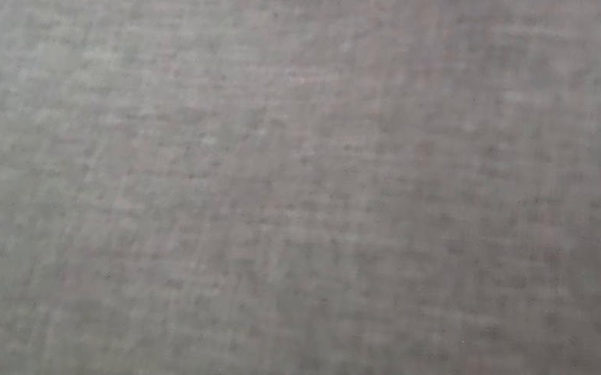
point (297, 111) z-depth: 8.2 centimeters
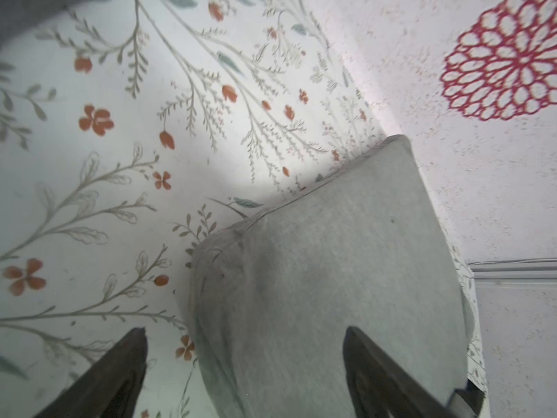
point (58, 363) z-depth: 8.9 centimeters
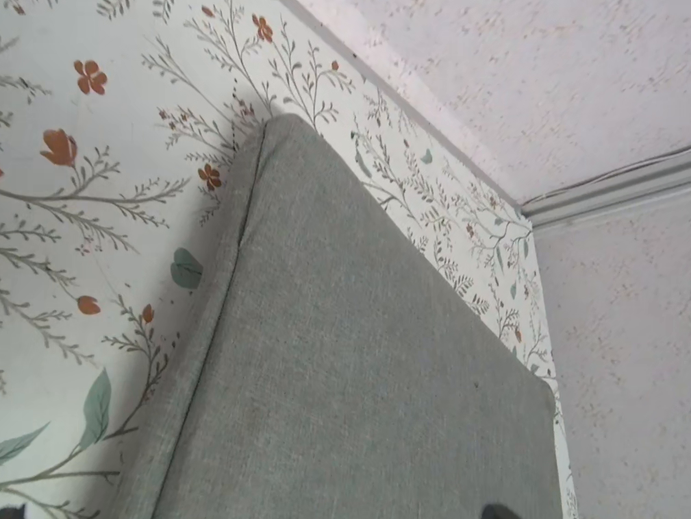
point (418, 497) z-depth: 26.8 centimeters
